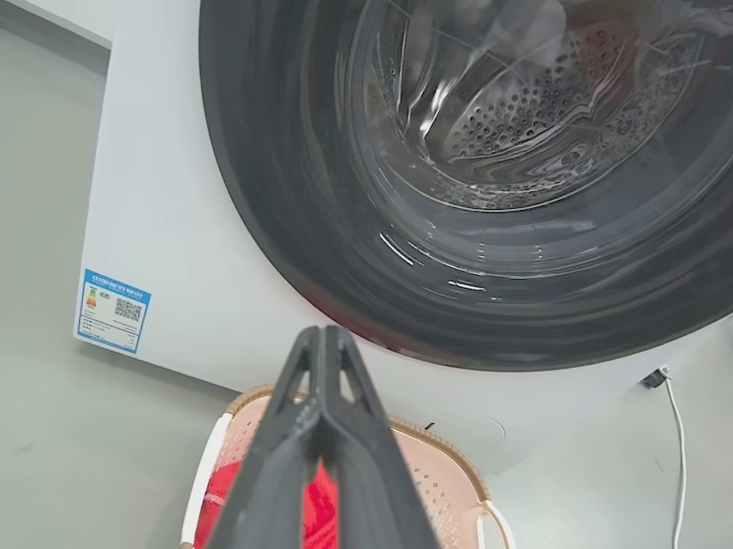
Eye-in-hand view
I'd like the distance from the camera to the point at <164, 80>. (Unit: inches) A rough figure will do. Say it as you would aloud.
Fifteen inches.
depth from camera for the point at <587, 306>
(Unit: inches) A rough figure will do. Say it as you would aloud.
Eighteen inches.
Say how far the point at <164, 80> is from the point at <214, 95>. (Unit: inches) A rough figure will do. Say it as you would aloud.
Two inches.
